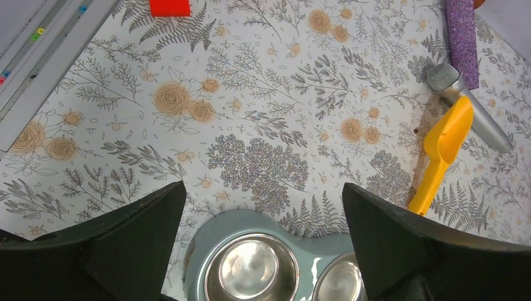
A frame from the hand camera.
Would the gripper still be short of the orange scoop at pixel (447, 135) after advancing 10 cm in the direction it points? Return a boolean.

True

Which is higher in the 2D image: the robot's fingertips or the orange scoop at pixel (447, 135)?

The orange scoop at pixel (447, 135)

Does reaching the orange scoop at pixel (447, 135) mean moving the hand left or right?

Right

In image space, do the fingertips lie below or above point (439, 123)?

Below

